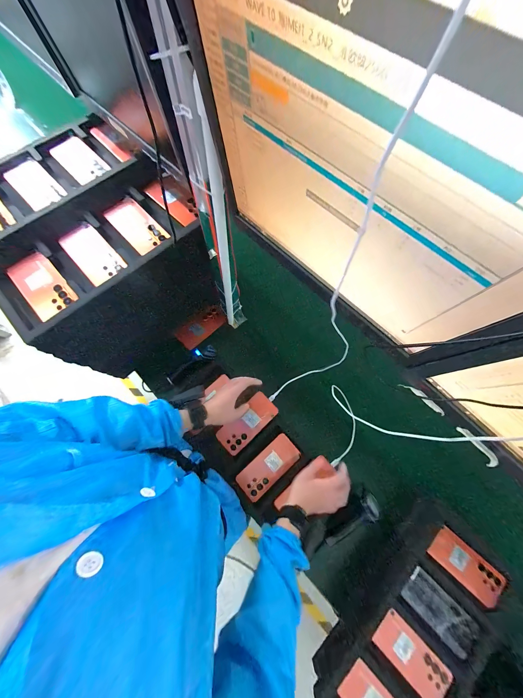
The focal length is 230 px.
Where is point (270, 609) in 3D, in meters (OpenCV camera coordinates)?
(0.013, 0.373, 0.333)

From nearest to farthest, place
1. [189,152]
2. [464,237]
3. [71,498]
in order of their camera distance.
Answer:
[464,237]
[71,498]
[189,152]

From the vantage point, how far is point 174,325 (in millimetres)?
659

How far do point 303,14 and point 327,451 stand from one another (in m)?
0.696

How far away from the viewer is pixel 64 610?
0.559ft

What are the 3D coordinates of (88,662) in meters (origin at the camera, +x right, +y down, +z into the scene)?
(-0.118, 0.214, 0.159)

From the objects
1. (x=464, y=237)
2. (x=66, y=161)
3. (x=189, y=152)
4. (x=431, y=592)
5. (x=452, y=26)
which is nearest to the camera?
(x=452, y=26)

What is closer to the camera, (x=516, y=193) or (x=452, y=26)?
(x=452, y=26)

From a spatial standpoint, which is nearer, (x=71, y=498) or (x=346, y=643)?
(x=71, y=498)

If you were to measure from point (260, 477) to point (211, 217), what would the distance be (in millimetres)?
624

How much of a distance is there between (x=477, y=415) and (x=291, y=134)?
371 millimetres

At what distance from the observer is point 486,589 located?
561 mm

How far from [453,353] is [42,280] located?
723mm

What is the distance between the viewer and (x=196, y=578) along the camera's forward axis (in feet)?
0.891

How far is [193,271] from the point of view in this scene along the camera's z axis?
2.007ft

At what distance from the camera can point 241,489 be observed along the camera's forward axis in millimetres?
598

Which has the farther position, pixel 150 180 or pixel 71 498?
pixel 150 180

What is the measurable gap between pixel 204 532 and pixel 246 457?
0.968 ft

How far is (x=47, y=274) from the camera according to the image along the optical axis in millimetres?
493

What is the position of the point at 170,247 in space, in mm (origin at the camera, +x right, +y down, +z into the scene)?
(-204, -228, 522)

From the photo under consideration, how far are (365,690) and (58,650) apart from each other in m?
0.724

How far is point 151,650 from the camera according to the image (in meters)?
0.189

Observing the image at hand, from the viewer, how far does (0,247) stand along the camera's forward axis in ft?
1.566
